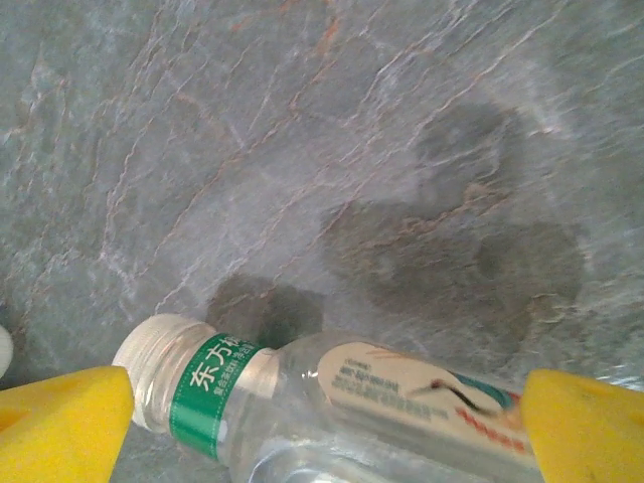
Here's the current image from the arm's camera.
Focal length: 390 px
[request] Need to know how much deeper pixel (341, 16) is than pixel (474, 389).
1: 12.6 centimeters
2: 7.5 centimeters
3: 4.5 centimeters
4: 2.7 centimeters
[reply] 4: 2.7 centimeters
[request] Give me the range from the camera to pixel (309, 360).
1: 22.0 centimeters
2: 11.8 centimeters
[reply] 2: 11.8 centimeters
[request] how far between pixel (298, 427) and pixel (48, 369)
1: 18.9 centimeters
2: 9.7 centimeters
[reply] 1: 18.9 centimeters
[request] What depth would a depth sensor at the camera report for pixel (228, 176)?
1: 10.1 centimeters
2: 15.6 centimeters
[reply] 2: 15.6 centimeters
[request] Check which of pixel (482, 277) and pixel (48, 369) is farther from the camera.
1: pixel (48, 369)
2: pixel (482, 277)
[reply] 1: pixel (48, 369)
[request] Say the depth of pixel (298, 427).
1: 10.6 centimeters
2: 6.9 centimeters
[reply] 1: 10.6 centimeters
[request] How far from pixel (309, 360) is pixel (228, 176)?
1: 4.7 centimeters
2: 7.9 centimeters
3: 13.4 centimeters
[reply] 2: 7.9 centimeters
